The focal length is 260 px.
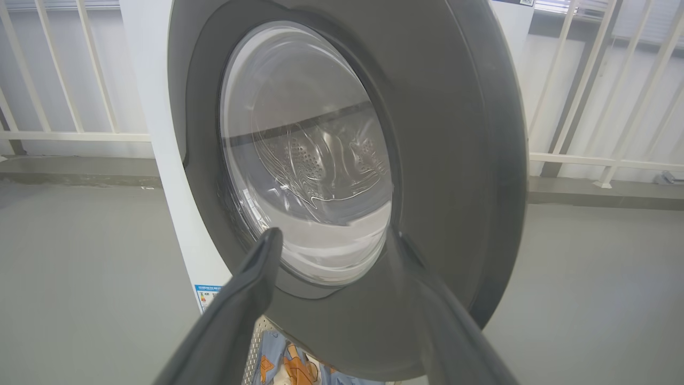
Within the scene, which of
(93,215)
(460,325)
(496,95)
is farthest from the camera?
(93,215)

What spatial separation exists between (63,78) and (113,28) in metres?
0.343

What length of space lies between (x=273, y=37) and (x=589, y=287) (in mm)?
1112

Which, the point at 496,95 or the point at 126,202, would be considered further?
the point at 126,202

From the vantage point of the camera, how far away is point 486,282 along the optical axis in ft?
0.557

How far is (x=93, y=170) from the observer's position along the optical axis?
1.229 metres

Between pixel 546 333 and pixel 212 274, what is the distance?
822mm

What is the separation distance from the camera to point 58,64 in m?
1.057

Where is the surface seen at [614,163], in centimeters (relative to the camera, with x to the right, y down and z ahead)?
(137.2, -12.4, 125.5)

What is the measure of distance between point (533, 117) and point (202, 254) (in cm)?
151.3

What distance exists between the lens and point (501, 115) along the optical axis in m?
0.145

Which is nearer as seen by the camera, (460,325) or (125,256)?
(460,325)

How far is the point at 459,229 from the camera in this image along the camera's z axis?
170 millimetres

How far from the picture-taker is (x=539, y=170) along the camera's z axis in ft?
4.720

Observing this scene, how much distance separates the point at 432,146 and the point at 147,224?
1200mm

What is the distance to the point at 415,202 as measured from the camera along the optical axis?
17.8cm

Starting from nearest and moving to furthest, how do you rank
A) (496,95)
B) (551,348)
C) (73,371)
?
(496,95) < (73,371) < (551,348)

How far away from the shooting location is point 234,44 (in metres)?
0.255

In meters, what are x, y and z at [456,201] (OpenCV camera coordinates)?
(0.074, 0.009, 0.168)

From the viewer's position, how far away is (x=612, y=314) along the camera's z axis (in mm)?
698

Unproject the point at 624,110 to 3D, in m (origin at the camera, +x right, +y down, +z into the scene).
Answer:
(1.316, -0.363, 1.143)

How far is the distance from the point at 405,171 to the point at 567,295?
0.927m

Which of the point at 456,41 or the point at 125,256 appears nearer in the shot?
the point at 456,41
